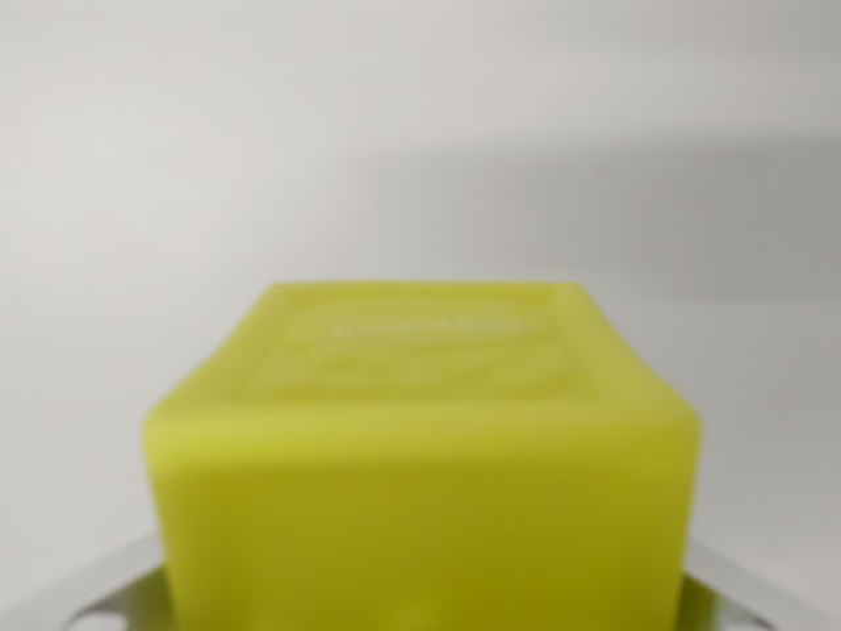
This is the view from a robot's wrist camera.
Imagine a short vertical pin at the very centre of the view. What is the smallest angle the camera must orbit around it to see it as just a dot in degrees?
16
